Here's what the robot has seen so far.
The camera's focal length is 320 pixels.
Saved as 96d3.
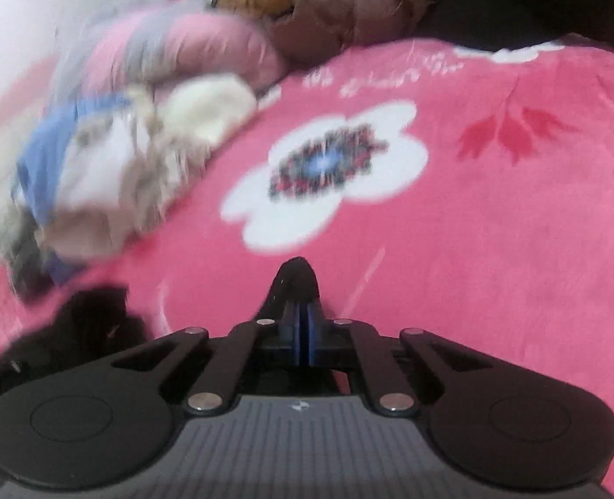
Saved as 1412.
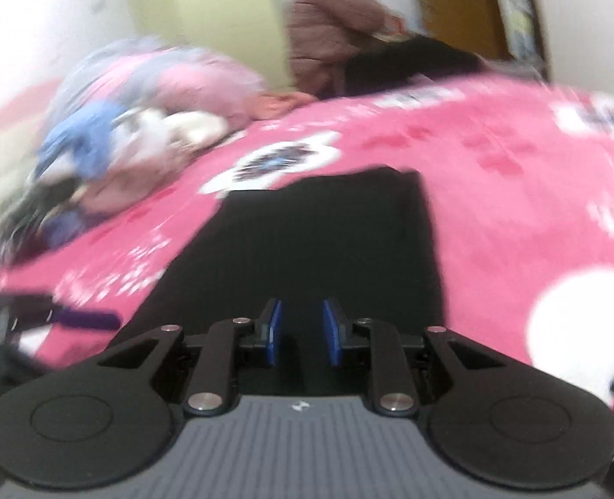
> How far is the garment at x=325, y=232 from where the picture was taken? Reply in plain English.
The garment at x=325, y=232 sits 10.1 inches from the camera.
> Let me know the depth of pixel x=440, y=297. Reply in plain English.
The depth of pixel x=440, y=297 is 7.2 inches.
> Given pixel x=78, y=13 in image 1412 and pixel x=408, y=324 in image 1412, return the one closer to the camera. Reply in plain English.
Of pixel x=78, y=13 in image 1412 and pixel x=408, y=324 in image 1412, the one in front from the camera's view is pixel x=408, y=324 in image 1412.
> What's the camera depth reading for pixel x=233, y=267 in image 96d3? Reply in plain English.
In camera coordinates, pixel x=233, y=267 in image 96d3 has a depth of 12.2 inches.
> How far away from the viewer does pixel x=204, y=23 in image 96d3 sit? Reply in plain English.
The camera's distance to pixel x=204, y=23 in image 96d3 comes out to 22.7 inches.
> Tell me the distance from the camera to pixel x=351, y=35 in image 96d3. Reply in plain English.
The distance between the lens and pixel x=351, y=35 in image 96d3 is 23.9 inches.
